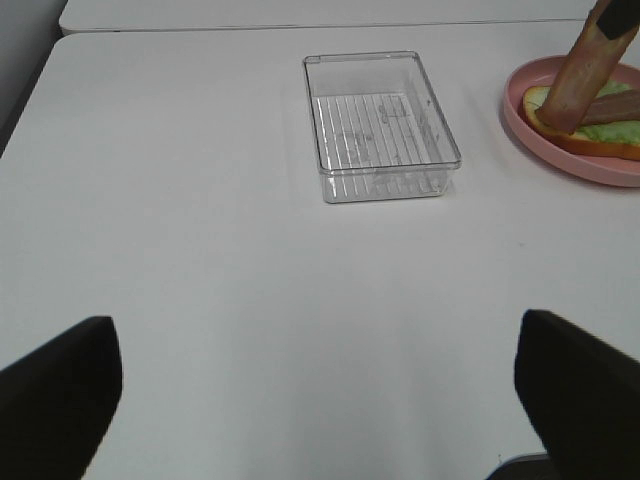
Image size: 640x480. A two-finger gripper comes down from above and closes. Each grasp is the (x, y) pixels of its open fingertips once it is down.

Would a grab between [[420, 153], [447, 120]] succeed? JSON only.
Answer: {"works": false, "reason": "off_balance"}

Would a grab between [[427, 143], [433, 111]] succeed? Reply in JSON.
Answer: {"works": false, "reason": "finger_hits_object"}

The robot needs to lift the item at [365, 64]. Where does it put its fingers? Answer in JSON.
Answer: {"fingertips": [[406, 131], [454, 123]]}

